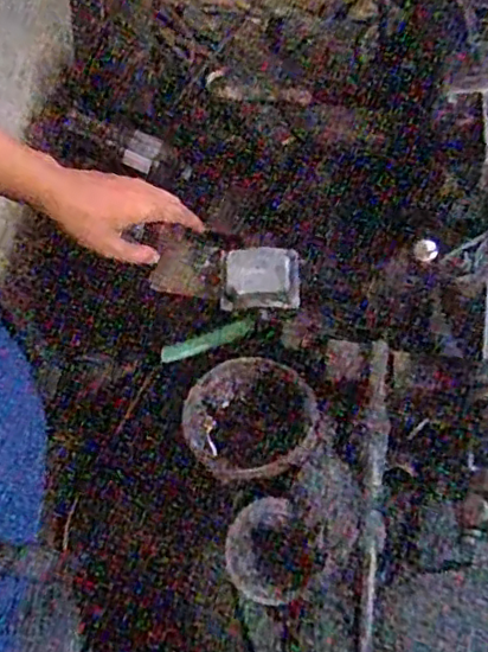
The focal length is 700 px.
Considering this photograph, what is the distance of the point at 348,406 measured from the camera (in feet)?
2.22

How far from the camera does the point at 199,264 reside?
0.78 m

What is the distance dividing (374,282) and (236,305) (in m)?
0.15

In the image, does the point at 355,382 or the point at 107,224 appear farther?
the point at 355,382

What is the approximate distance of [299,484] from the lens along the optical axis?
26.11 inches

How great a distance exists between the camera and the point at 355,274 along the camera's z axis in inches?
29.52

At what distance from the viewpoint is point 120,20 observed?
151.1 centimetres

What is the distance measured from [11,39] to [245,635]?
1116 mm

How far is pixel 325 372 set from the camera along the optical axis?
0.70m

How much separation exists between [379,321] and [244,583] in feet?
0.91

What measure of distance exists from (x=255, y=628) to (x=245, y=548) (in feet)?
0.22

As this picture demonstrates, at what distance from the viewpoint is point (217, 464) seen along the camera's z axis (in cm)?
68.6

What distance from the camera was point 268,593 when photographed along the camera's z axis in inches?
26.09

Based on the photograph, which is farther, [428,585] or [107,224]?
[428,585]

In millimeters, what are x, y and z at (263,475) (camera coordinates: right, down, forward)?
(17, 138, 674)

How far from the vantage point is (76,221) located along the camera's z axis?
579 mm

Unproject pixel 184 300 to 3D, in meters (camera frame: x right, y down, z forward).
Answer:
(-0.067, -0.029, 0.781)

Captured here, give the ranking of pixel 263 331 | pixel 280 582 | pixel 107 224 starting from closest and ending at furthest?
pixel 107 224, pixel 280 582, pixel 263 331

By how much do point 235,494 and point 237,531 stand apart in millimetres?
33

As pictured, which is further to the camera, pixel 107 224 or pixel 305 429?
pixel 305 429

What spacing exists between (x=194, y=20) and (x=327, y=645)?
1.41 m

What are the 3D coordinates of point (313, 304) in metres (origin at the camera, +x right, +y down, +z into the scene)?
(0.074, -0.025, 0.762)

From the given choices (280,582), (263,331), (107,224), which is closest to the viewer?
(107,224)
